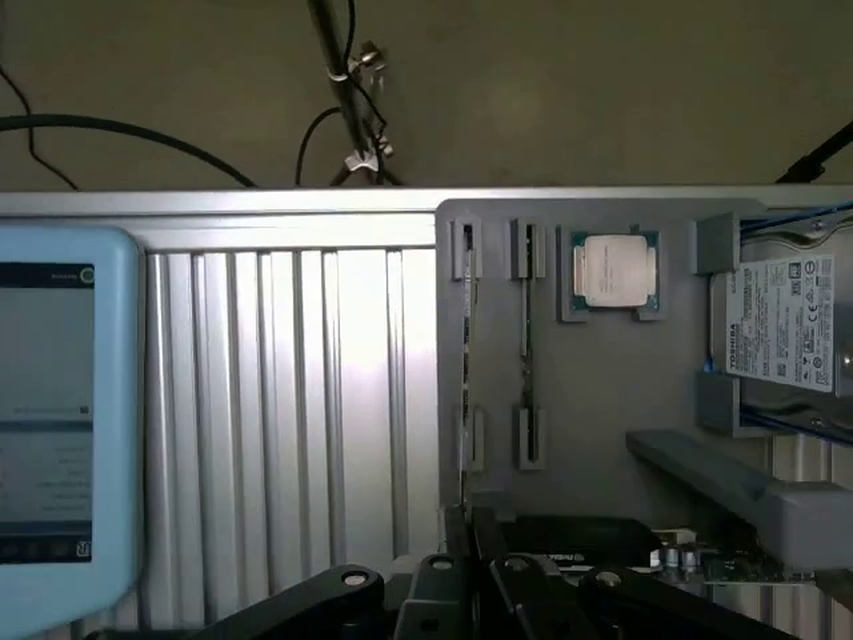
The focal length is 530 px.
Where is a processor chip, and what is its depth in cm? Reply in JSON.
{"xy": [615, 274], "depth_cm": 30.9}
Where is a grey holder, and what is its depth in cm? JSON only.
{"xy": [801, 520], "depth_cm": 19.0}
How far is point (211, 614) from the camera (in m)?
0.325
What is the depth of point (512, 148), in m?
1.188
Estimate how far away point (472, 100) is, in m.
1.180
